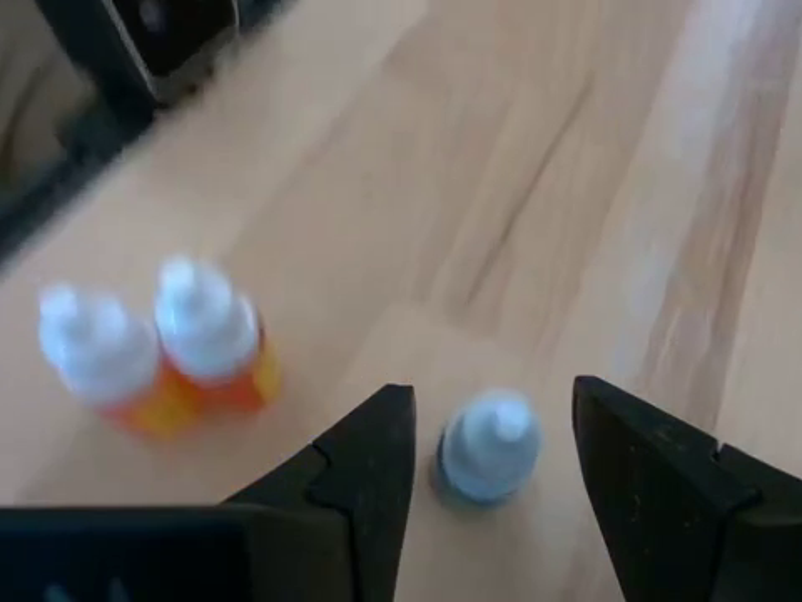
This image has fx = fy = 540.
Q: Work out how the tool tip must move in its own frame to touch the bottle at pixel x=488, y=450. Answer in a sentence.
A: Move 0 centimetres left, 1 centimetre down and 1 centimetre back.
